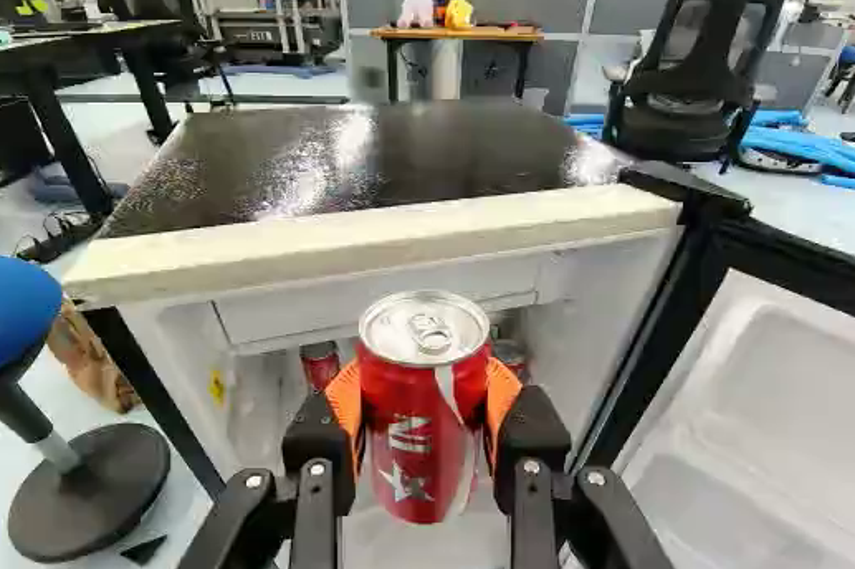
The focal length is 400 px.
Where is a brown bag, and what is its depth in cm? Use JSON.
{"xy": [71, 339], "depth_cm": 103.7}
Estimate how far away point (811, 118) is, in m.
3.59
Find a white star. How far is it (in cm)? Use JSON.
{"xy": [407, 488], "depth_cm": 18.2}
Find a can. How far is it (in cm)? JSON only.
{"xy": [425, 339], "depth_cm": 16.3}
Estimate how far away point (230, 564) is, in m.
0.10
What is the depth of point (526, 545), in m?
0.10
